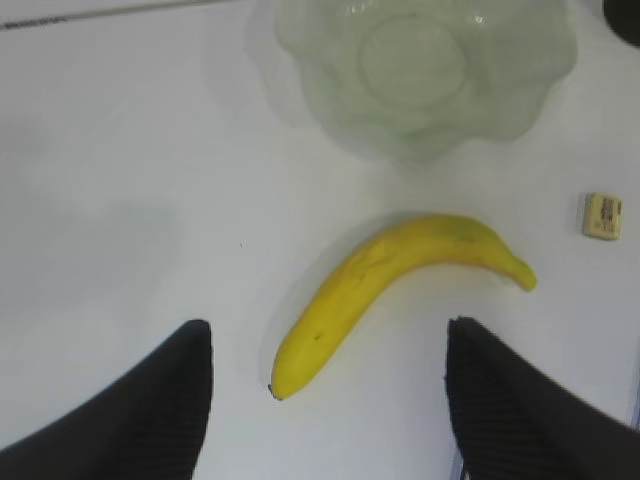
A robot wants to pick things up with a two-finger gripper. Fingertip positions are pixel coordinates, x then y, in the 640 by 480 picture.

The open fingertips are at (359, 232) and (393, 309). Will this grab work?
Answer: Yes

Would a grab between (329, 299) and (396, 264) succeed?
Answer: No

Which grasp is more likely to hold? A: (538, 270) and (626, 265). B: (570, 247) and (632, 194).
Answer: B

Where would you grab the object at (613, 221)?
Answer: [[569, 211], [629, 226]]

